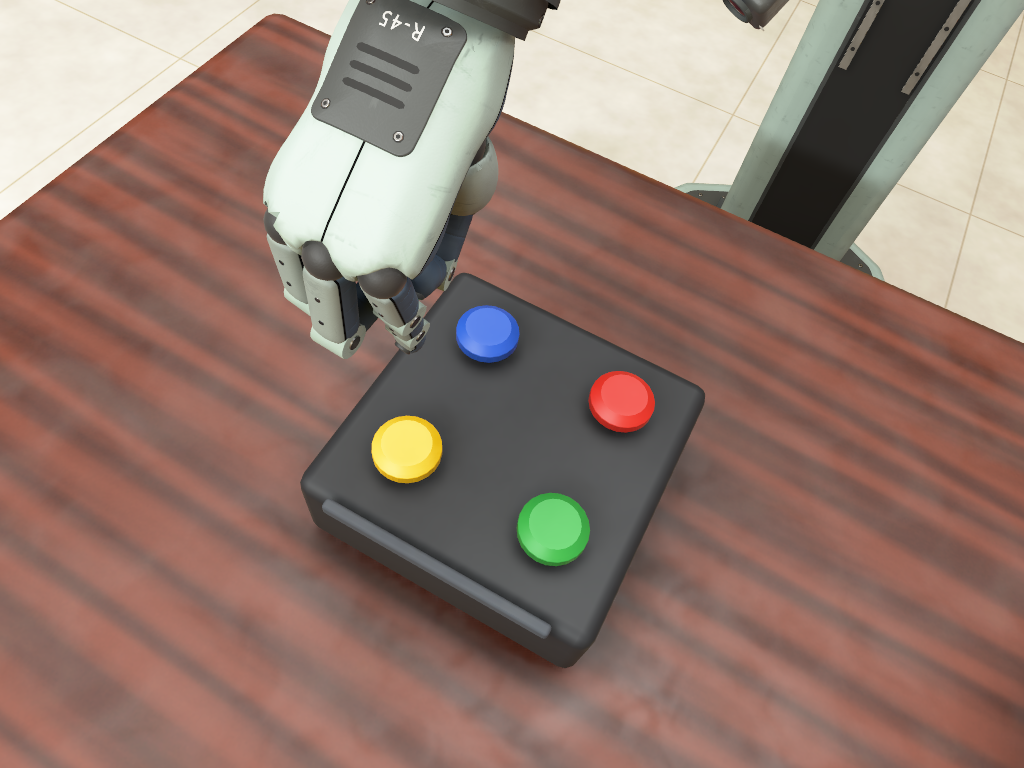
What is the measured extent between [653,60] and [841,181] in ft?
3.363

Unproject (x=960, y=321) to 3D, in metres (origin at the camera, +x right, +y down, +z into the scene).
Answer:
(0.319, -0.044, 0.524)

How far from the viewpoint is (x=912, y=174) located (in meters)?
1.785

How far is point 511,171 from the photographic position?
0.556 m

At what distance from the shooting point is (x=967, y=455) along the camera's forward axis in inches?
18.35

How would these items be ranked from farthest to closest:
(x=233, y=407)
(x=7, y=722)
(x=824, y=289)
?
1. (x=824, y=289)
2. (x=233, y=407)
3. (x=7, y=722)

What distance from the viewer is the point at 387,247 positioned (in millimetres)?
208

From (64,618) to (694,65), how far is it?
1.951 m

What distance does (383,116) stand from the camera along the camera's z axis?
20.5 cm

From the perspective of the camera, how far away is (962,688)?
1.284 ft

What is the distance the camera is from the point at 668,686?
377 mm

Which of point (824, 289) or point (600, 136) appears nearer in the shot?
point (824, 289)

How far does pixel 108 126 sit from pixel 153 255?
1.382 meters

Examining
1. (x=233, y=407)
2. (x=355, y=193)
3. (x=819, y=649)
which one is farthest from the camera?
(x=233, y=407)

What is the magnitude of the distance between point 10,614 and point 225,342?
18.1cm

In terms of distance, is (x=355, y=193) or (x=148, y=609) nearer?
(x=355, y=193)

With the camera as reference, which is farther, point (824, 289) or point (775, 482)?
point (824, 289)

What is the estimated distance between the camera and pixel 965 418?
1.577ft

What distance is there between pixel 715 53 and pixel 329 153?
2017 mm

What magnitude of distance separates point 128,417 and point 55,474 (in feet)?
0.154

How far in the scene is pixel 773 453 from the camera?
1.487 ft

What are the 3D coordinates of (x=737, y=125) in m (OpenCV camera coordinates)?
(0.556, -0.637, 1.815)

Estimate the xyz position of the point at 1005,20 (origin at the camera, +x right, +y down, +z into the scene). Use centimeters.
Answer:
(55.1, -40.6, 82.3)
